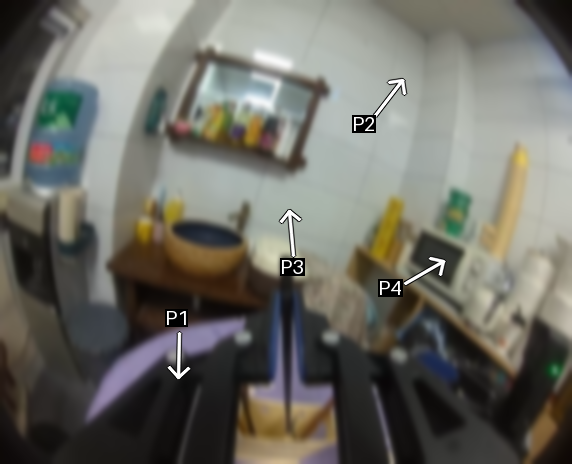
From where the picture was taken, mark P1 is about 5.3 centimetres away.
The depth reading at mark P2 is 109.1 centimetres.
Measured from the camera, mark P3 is 124.1 centimetres away.
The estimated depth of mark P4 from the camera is 82.2 centimetres.
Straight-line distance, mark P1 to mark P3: 120.6 centimetres.
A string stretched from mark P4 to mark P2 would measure 126.8 centimetres.
